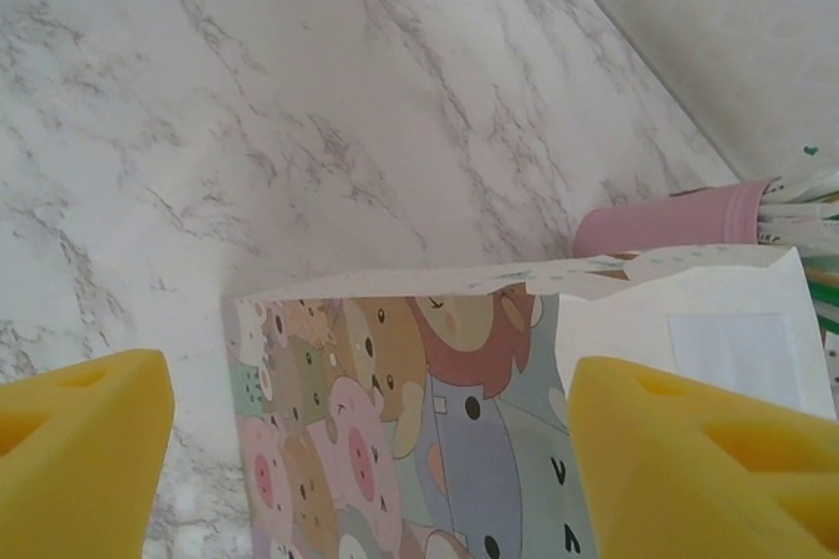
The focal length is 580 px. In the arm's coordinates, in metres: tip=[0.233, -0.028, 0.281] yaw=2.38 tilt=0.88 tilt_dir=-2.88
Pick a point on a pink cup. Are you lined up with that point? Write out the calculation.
Pink cup: at (707, 216)
Where the gripper would land if it went straight down: (118, 340)
Gap right in the picture ≈ 0.381 m
Gap up in the picture ≈ 0.091 m
Picture right, in the arm's axes = (cos(yaw), sin(yaw)) = (cos(2.38), sin(2.38)) = (-0.724, 0.690)
Picture up, in the arm's axes = (-sin(yaw), cos(yaw)) = (-0.690, -0.724)
Move = gap right · picture right + gap up · picture up = 0.381 · (-0.724, 0.690) + 0.091 · (-0.690, -0.724) = (-0.339, 0.197) m
Target = tip + move = (0.233, -0.028) + (-0.339, 0.197) = (-0.106, 0.169) m
Distance to move = √((-0.339)² + 0.197²) = 0.392 m
Lined up (within 0.02 m)? 0.392 ≥ 0.02, so no
